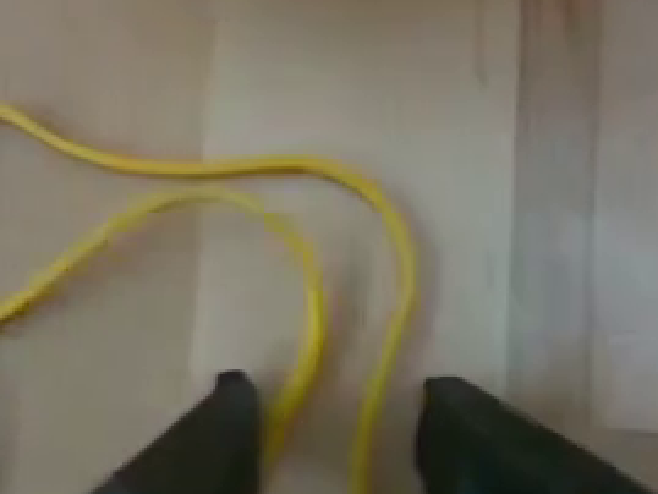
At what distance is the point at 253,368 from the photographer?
0.10m

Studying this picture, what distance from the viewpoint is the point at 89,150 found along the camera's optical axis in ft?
0.33

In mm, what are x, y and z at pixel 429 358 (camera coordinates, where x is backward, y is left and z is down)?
(-99, -12, 14)

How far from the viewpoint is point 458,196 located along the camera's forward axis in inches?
3.97

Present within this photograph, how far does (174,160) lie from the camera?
0.333ft

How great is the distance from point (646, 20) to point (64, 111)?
0.246 feet

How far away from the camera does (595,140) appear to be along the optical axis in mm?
101

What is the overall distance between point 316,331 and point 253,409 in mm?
13

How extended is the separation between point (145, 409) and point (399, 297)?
0.04 m

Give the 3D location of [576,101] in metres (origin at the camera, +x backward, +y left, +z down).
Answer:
(-0.102, -0.031, -0.018)

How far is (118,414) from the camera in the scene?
0.10m

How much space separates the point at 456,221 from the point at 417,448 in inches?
1.15

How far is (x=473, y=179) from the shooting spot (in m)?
0.10

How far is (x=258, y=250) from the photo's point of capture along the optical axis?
101mm

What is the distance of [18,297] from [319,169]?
42 millimetres

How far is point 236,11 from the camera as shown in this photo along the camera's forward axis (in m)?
0.10

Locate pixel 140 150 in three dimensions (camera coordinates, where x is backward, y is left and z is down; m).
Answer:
(-0.102, 0.025, -0.013)
